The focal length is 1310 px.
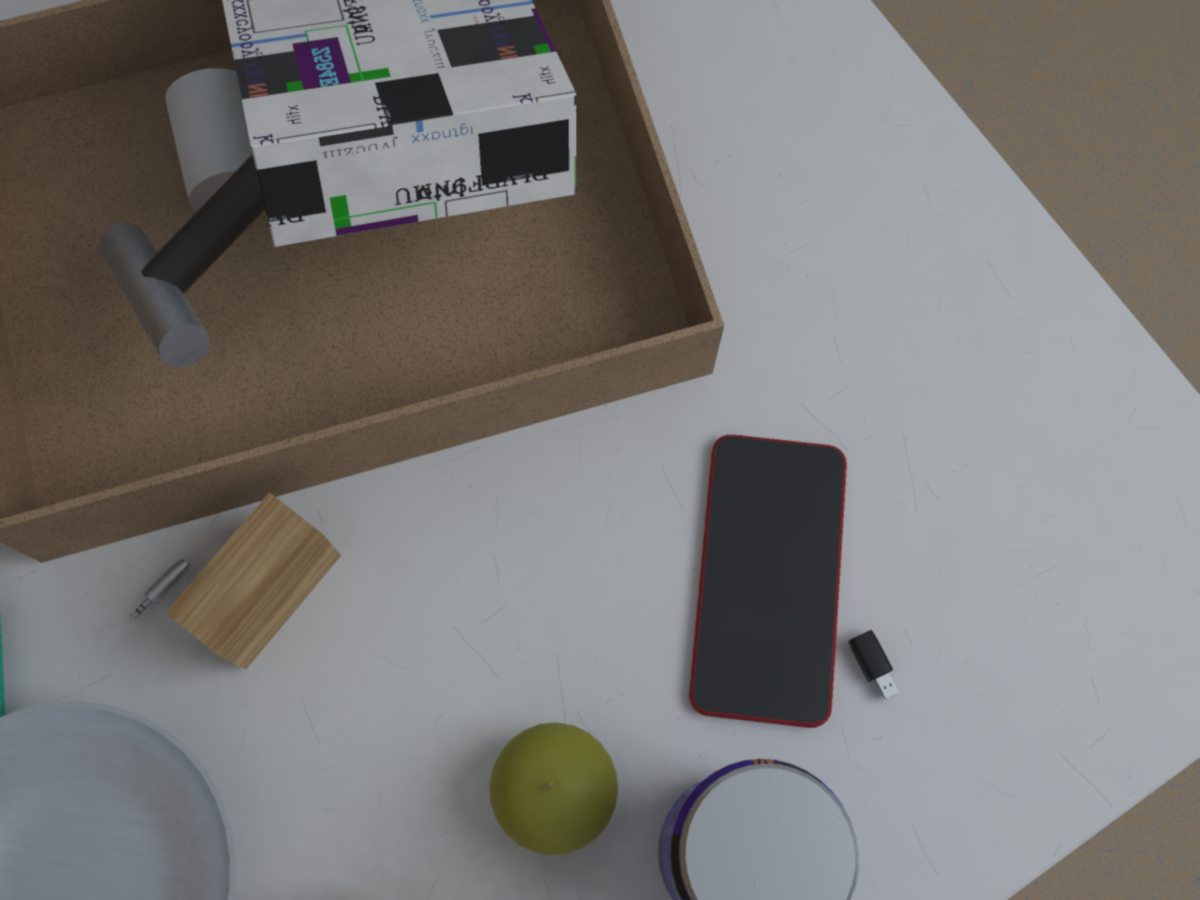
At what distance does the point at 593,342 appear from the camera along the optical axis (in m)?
0.779

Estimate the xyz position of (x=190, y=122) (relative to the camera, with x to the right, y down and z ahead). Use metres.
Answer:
(-0.239, -0.191, 0.765)

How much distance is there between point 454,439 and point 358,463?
0.056 m

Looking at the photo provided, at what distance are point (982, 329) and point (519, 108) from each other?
1.066ft

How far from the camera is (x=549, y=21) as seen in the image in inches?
33.17

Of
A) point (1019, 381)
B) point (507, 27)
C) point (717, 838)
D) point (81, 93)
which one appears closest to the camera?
point (717, 838)

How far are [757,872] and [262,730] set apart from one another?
11.76 inches

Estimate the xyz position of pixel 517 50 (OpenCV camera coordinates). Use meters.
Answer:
(-0.041, -0.199, 0.652)

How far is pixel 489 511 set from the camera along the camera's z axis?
2.466 ft

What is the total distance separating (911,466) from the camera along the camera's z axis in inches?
29.94

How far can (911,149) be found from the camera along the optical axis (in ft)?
2.691

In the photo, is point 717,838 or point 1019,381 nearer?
point 717,838

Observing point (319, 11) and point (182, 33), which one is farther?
point (182, 33)

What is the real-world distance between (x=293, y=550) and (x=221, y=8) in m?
0.346

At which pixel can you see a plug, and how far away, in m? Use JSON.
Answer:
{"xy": [873, 662], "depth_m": 0.714}

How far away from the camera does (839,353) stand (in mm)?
780

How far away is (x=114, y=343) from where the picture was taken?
77.8 cm

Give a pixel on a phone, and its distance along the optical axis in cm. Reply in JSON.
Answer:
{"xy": [769, 582], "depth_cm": 73.2}

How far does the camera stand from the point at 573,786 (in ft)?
2.131
